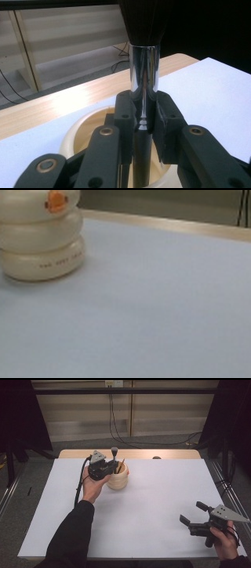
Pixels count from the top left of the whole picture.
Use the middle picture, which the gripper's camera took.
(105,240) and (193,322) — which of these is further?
(105,240)

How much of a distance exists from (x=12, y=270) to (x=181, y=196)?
1340 millimetres

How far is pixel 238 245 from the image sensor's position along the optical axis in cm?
44.0

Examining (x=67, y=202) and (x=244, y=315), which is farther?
(x=67, y=202)

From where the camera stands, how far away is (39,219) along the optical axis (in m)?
0.353

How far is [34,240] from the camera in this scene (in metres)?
0.360

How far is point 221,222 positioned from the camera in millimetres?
1589

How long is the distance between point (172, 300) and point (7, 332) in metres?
0.151

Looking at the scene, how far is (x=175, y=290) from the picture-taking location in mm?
355

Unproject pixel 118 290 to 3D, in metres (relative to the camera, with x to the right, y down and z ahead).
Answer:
(-0.007, 0.007, 0.362)

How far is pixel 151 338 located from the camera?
286mm

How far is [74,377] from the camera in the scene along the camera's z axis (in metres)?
0.250

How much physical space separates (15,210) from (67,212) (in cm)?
5.2

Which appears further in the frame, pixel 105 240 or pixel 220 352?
pixel 105 240

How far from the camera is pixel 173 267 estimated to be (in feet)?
1.313

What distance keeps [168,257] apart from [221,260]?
5.8 centimetres

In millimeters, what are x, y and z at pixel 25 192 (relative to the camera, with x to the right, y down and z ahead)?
(-94, -86, 343)
